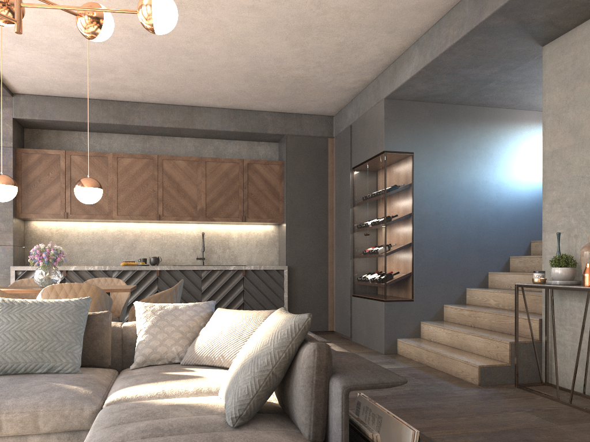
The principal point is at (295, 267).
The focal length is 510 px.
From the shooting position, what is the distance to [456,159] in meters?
5.67

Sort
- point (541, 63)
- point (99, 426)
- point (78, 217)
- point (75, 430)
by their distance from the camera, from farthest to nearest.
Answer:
1. point (78, 217)
2. point (541, 63)
3. point (75, 430)
4. point (99, 426)

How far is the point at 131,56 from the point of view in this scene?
16.7 feet

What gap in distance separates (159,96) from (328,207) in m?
2.62

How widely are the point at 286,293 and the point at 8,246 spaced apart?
3478 mm

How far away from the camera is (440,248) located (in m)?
5.63

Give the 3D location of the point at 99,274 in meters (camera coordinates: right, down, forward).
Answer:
(-2.43, 0.08, 6.34)

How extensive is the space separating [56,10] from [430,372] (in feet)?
14.5

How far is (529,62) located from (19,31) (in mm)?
4035

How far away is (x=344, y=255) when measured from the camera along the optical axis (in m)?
6.67

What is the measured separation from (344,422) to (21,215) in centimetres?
595

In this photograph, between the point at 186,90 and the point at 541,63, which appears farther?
the point at 186,90

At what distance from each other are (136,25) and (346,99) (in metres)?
2.84

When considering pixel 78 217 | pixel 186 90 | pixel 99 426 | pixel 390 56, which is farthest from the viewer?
pixel 78 217

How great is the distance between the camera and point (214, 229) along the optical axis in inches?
284

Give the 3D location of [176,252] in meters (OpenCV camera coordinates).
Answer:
(-1.65, -0.21, 7.10)

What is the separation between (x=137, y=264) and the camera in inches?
264

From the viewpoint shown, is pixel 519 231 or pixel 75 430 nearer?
pixel 75 430

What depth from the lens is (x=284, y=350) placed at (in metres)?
1.89

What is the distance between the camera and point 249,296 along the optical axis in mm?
6771

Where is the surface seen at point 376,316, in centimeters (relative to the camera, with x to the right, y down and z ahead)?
(91, 55, 568)

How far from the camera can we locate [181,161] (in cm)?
678

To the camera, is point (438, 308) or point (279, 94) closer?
point (438, 308)
